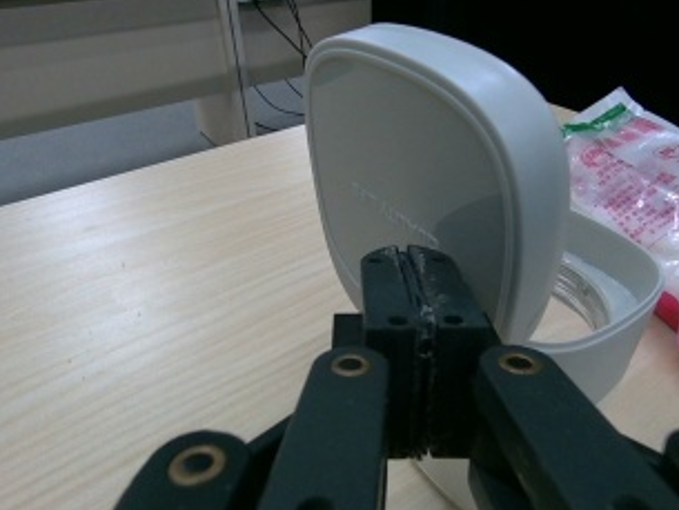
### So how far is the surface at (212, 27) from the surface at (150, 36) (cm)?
19.8

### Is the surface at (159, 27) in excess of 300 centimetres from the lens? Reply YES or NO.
NO.

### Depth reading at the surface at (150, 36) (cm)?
156.5

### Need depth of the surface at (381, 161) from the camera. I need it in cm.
12.4

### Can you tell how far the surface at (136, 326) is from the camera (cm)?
29.6

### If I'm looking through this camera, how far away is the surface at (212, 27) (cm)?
161.3

